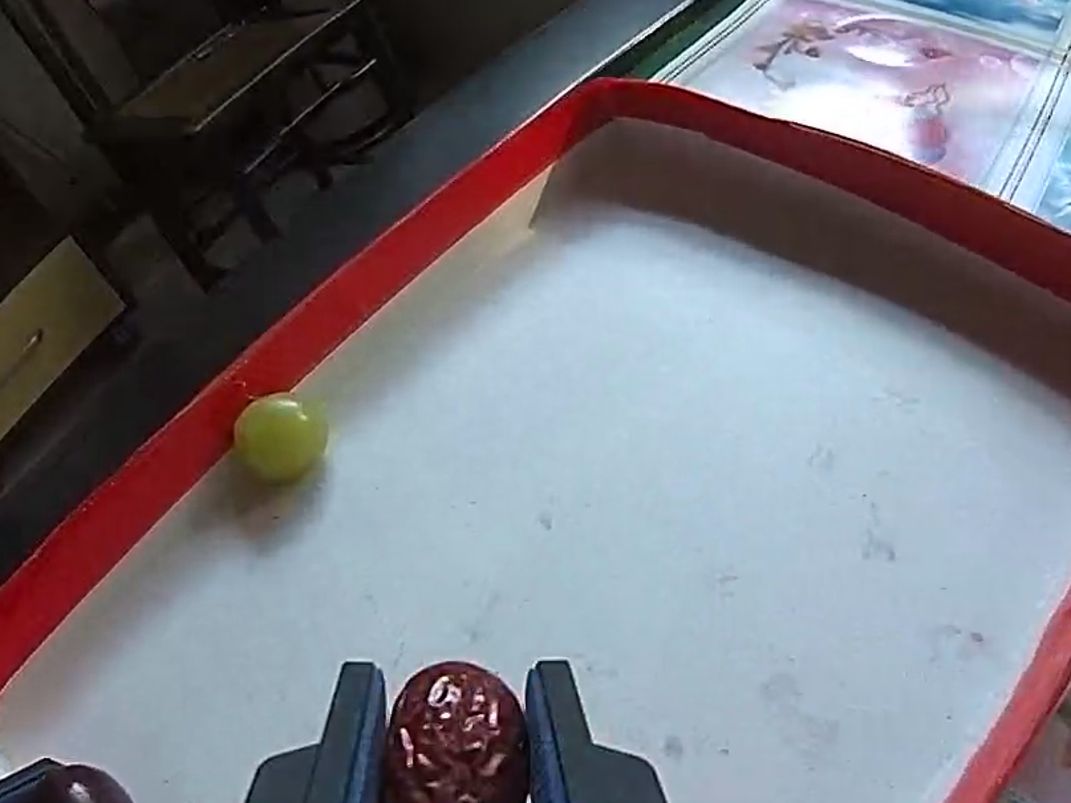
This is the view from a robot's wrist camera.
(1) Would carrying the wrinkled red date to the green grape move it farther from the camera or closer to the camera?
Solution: Farther.
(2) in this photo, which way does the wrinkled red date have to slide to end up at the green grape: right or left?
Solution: Left.
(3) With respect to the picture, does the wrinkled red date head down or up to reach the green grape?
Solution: Up.
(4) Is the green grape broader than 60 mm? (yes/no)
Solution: No.
